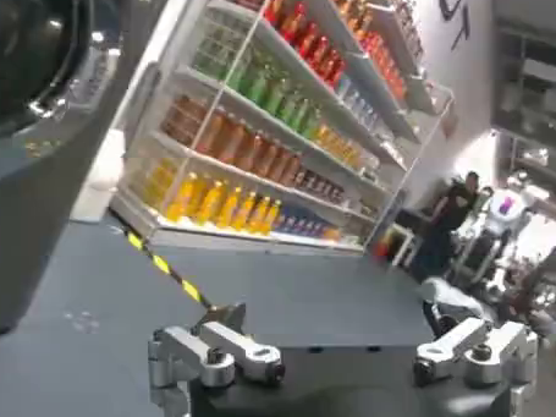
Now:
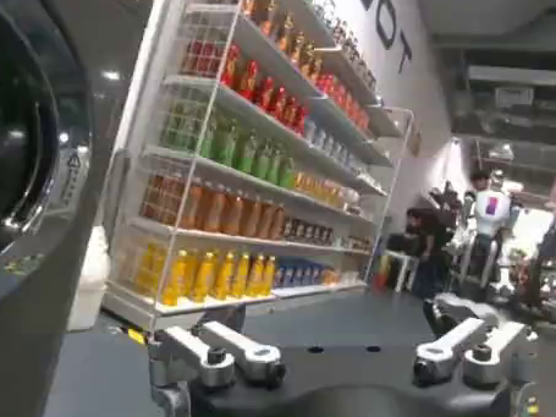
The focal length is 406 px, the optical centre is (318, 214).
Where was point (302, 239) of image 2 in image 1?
[311, 191]
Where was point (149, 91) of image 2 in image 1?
[192, 10]
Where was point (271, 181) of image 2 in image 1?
[293, 128]
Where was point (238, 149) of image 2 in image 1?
[267, 89]
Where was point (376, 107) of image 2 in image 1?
[417, 78]
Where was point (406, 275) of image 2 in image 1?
[406, 252]
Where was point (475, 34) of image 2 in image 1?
[542, 27]
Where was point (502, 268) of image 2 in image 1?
[499, 268]
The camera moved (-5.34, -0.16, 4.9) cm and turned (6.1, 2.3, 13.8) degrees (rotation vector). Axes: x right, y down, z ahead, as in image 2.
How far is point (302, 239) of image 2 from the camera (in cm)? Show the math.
Same point in image 1: (311, 191)
Lens distortion: small
Corrected for the turn = (311, 191) rotated by (-6.1, -2.3, -13.8) degrees = (295, 238)
Shift in x = 295 - 302 = -7 px, too small to triangulate
Depth ≈ 296.4 cm
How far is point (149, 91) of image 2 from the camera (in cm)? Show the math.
Same point in image 1: (192, 10)
Lens distortion: small
Corrected for the turn = (192, 10) rotated by (-6.1, -2.3, -13.8) degrees = (141, 95)
Shift in x = 141 - 149 = -8 px, too small to triangulate
Depth ≈ 159.2 cm
